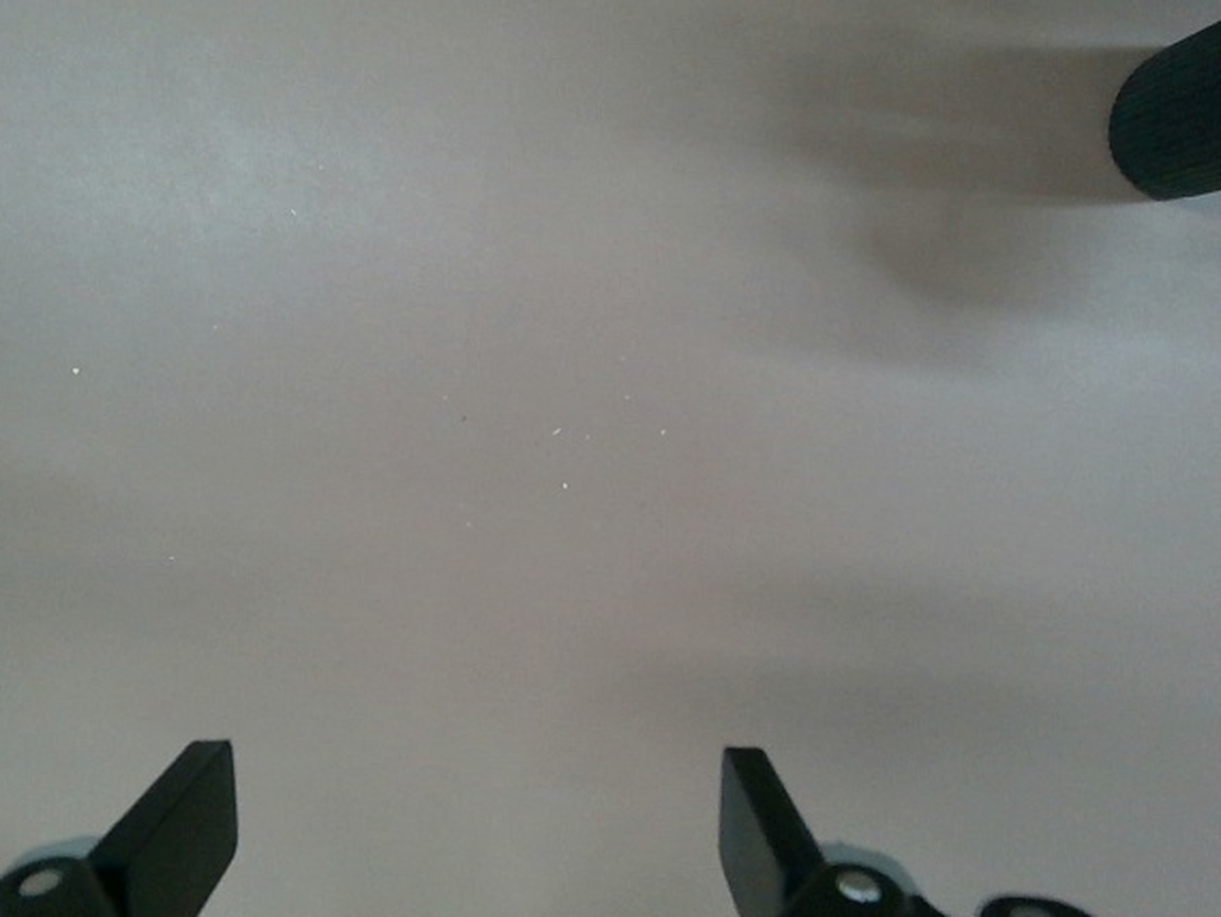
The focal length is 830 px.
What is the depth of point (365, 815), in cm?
62.7
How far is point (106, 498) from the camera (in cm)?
59.3
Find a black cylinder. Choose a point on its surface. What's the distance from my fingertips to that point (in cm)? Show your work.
Where the fingertips would meet: pixel (486, 768), depth ≈ 16.4 cm
Black cylinder: pixel (1166, 114), depth ≈ 47.7 cm
Ahead = object depth − fingertip depth = 47.7 − 16.4 = 31.3 cm
Right of the fingertips ≈ 37.4 cm
Down from the fingertips ≈ -26.4 cm
Straight-line distance = √(ahead² + right² + down²) = √(31.3² + 37.4² + (-26.4)²) = 55.5 cm
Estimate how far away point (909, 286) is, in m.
0.555
